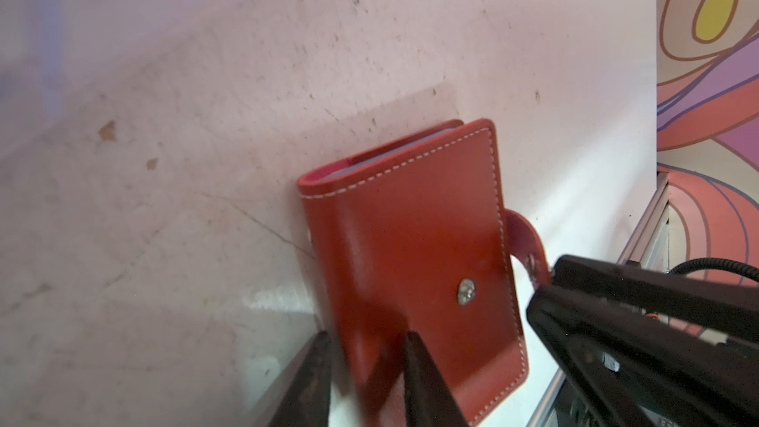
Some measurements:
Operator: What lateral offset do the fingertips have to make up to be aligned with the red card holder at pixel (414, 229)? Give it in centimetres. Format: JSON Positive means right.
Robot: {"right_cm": 1.5}
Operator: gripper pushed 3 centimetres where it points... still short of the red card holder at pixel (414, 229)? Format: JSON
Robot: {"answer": false}
